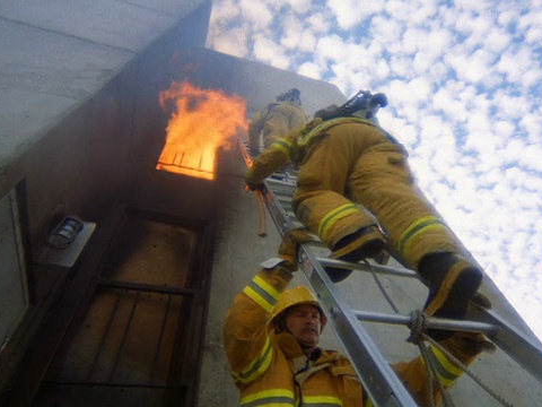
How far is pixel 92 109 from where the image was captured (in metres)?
2.54

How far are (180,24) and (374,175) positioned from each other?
11.6 ft

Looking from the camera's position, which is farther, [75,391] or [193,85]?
[193,85]

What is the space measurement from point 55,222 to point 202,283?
5.38ft

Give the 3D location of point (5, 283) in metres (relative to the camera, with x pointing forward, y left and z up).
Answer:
(2.12, 1.53, -0.46)

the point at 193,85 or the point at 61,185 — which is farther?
the point at 193,85

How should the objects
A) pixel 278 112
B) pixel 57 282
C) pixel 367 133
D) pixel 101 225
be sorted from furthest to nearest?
pixel 278 112 > pixel 101 225 > pixel 57 282 > pixel 367 133

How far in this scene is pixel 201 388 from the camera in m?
2.90

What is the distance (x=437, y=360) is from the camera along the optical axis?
85.8 inches

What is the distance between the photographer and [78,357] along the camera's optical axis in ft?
9.91

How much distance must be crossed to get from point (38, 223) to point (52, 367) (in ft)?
4.26

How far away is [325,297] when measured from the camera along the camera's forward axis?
5.82 feet

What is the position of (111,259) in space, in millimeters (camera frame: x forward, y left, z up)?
(3880, 1705, -596)

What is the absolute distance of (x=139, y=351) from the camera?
3206mm

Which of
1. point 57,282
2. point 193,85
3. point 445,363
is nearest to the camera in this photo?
point 445,363

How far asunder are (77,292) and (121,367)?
0.85 meters

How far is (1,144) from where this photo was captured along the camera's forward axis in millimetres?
1743

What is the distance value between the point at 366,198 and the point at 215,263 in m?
2.28

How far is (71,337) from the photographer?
3.13 m

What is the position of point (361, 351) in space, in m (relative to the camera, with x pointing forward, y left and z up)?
(1.36, -0.35, -0.57)

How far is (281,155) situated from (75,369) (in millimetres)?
2402

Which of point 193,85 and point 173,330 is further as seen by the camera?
point 193,85

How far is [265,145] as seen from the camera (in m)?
5.18
